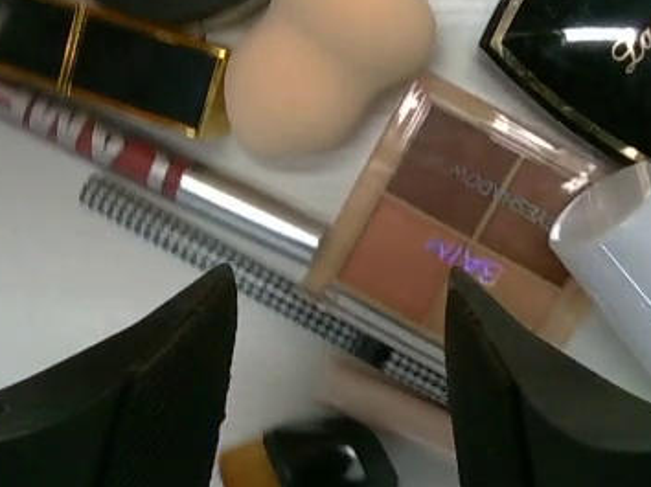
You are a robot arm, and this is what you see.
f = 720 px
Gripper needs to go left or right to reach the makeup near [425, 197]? Right.
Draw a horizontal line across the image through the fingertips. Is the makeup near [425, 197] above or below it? Above.
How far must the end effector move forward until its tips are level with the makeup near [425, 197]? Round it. Approx. 4 cm.
